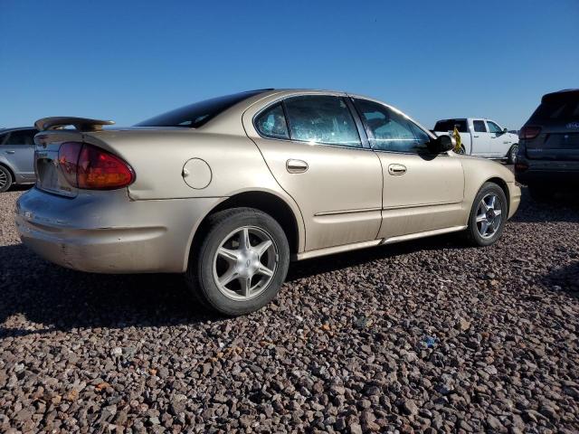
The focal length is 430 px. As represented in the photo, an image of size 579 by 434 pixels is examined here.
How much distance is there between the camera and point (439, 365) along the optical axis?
2227mm

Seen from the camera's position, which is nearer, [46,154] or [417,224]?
[46,154]

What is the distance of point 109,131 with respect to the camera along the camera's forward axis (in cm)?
253

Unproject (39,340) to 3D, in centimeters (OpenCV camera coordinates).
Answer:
(-145, 71, 251)

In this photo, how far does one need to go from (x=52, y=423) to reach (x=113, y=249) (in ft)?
2.94

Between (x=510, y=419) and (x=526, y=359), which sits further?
(x=526, y=359)

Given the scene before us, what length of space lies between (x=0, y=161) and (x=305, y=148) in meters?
9.66

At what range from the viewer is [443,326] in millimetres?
2672

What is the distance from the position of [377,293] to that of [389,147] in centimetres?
125

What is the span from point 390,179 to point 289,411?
2.16 meters

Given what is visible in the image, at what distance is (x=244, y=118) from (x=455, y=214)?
2.34 meters

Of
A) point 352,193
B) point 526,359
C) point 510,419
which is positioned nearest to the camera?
point 510,419

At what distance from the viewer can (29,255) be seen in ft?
13.5

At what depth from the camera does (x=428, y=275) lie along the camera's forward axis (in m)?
3.61

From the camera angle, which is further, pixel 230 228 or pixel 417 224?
pixel 417 224

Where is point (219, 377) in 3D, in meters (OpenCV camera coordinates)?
(-0.35, 0.80, 2.15)

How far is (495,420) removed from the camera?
1.80m

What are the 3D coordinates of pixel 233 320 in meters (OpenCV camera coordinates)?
(-0.36, 0.67, 2.79)

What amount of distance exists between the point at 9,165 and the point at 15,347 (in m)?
9.27

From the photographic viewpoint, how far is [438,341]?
2484 mm

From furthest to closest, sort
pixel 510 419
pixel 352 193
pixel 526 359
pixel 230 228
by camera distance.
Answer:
1. pixel 352 193
2. pixel 230 228
3. pixel 526 359
4. pixel 510 419

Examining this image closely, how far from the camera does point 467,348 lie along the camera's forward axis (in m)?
2.40

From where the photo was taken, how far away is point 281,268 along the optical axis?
294 cm
